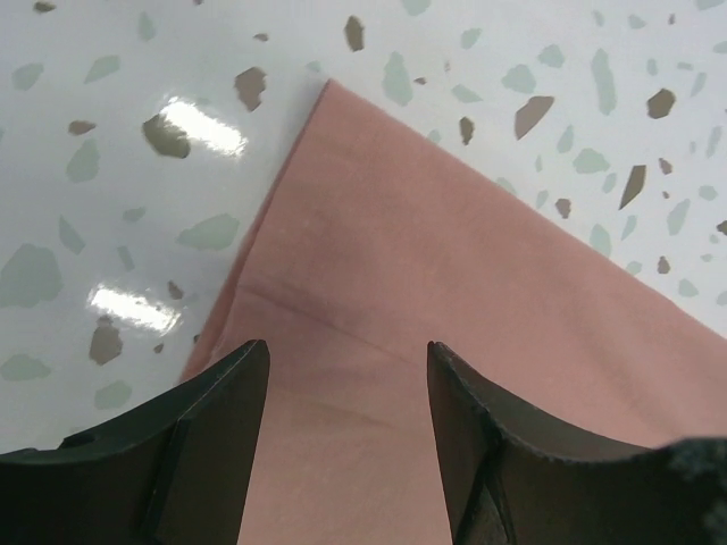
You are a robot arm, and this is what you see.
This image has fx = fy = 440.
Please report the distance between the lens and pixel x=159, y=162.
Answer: Estimated at 17.6cm.
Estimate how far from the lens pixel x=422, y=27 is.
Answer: 19.5cm or so.
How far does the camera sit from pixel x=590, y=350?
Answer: Roughly 24.7cm from the viewpoint.
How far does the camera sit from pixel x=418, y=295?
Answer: Close to 21.4cm.
